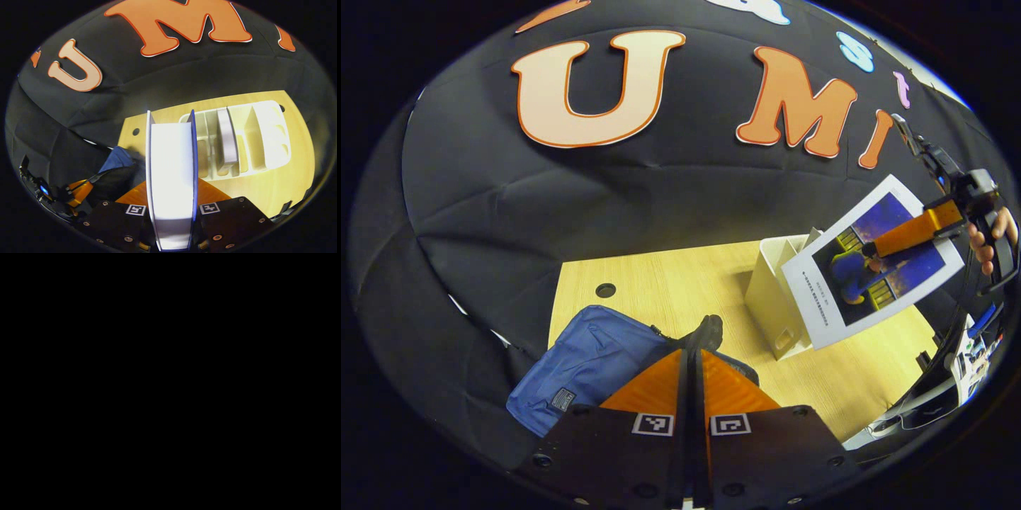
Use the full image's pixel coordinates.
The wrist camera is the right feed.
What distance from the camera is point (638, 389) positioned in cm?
8.4

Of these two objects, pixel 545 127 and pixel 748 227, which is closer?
pixel 545 127

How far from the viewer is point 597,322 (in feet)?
1.18

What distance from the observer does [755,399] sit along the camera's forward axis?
74 millimetres

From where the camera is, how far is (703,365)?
0.11m

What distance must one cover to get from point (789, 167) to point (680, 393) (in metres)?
0.59

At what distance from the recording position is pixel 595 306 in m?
0.39

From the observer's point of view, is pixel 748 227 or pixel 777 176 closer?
pixel 777 176

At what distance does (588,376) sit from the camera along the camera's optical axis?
0.914ft

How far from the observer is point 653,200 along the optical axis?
49.8cm

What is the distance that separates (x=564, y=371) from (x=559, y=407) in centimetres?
7.3

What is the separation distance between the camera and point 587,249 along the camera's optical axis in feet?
1.90

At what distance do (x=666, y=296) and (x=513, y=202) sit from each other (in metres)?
0.45

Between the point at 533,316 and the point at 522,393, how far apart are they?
0.43 meters

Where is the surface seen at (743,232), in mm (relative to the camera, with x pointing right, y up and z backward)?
(188, 76, -656)

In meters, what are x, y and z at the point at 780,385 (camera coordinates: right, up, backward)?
(0.199, -0.299, -0.347)

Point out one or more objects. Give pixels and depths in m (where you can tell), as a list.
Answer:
- bookshelf (777, 297): 0.394 m
- schoolbag (586, 365): 0.294 m
- book (874, 265)
- desk (671, 283): 0.575 m
